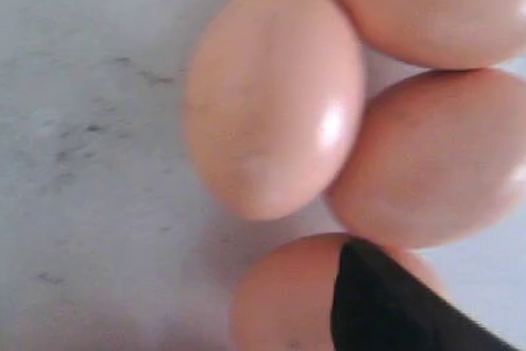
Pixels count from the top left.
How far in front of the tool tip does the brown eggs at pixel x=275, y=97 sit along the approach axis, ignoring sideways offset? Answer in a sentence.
Along where the gripper points, the separation between its tips and the brown eggs at pixel x=275, y=97 is 26 millimeters.
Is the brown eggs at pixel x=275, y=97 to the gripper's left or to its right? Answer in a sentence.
The brown eggs at pixel x=275, y=97 lies to the gripper's right.
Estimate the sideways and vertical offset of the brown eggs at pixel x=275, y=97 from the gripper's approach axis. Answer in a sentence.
The alignment correction needed for the brown eggs at pixel x=275, y=97 in the gripper's own frame is 22 millimeters right and 28 millimeters up.
